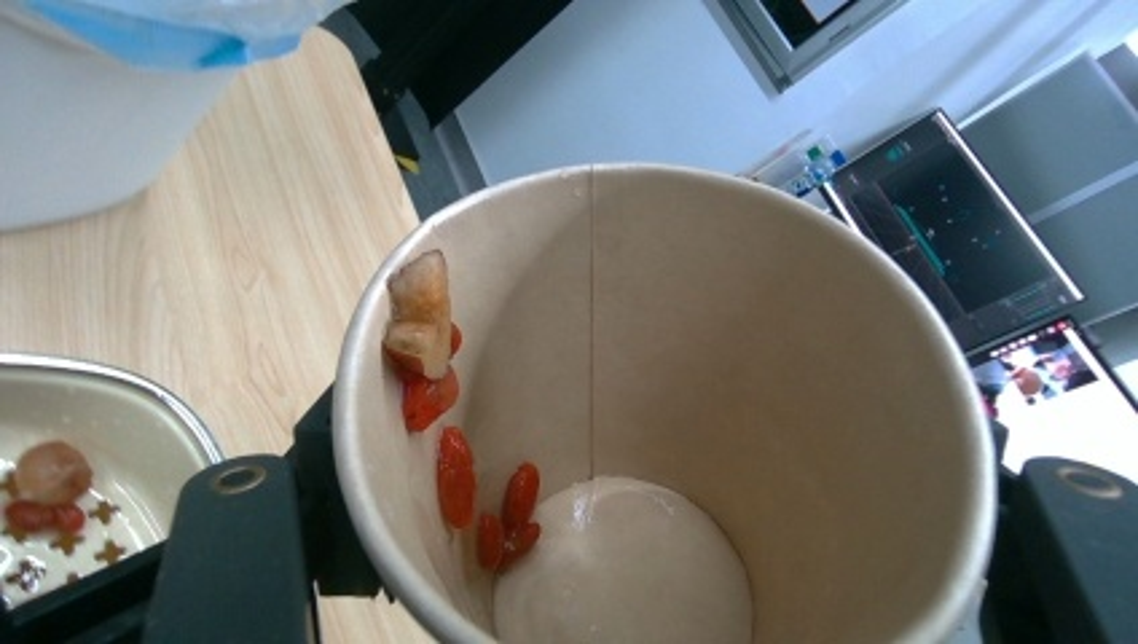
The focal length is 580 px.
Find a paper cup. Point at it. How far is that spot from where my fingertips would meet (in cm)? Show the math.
Where the fingertips would meet: at (613, 366), depth: about 11.2 cm
Paper cup: at (709, 355), depth: about 12.5 cm
Ahead = object depth - fingertip depth = 12.5 - 11.2 = 1.3 cm
Right of the fingertips: about 2.2 cm
Down from the fingertips: about -0.1 cm
Distance = sqrt(ahead^2 + right^2 + down^2) = sqrt(1.3^2 + 2.2^2 + (-0.1)^2) = 2.6 cm
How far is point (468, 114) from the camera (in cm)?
184.5
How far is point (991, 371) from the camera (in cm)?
143.5
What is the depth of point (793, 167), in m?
1.429
